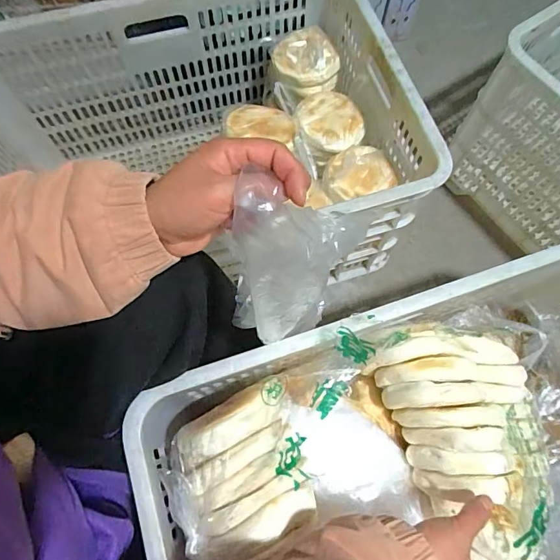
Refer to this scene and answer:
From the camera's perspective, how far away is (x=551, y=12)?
1.950 ft

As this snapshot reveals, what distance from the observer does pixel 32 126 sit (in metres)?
0.765

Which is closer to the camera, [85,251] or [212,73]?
[85,251]

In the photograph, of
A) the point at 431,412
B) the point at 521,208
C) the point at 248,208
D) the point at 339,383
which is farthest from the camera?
the point at 521,208

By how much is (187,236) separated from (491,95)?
59.9 cm

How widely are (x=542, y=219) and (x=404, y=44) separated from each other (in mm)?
537

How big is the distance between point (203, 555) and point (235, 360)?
17.1 cm

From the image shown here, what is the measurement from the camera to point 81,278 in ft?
0.980

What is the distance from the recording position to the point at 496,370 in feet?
1.767

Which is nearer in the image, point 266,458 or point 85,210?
point 85,210

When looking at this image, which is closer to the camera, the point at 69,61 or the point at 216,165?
the point at 216,165

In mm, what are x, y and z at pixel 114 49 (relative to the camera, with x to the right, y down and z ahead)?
(-256, -358, 662)

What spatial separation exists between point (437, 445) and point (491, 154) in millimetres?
515

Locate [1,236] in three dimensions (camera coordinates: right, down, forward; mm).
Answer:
(-183, -29, 289)

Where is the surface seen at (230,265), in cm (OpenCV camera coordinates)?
(-5.6, -1.7, 49.8)

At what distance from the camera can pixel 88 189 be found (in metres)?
0.289

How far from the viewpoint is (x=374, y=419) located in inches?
20.45

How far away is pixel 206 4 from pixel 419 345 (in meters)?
0.569

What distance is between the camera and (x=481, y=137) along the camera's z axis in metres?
0.729

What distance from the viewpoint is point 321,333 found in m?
0.453

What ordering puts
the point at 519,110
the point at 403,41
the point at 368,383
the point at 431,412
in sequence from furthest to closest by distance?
the point at 403,41 > the point at 519,110 > the point at 368,383 > the point at 431,412

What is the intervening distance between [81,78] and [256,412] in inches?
24.17

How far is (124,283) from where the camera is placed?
0.307 meters
